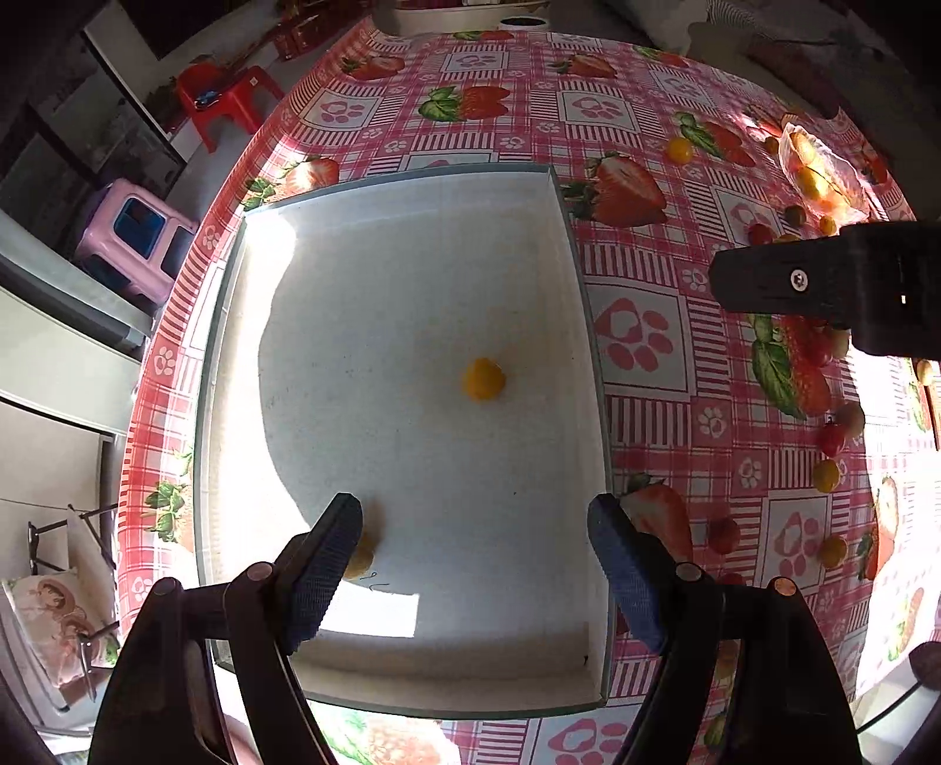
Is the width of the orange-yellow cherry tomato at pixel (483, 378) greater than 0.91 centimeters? yes
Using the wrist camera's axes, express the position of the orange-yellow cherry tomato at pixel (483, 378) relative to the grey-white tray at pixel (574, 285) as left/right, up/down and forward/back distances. 4.7 centimeters left, 4.9 centimeters down and 0.5 centimeters back
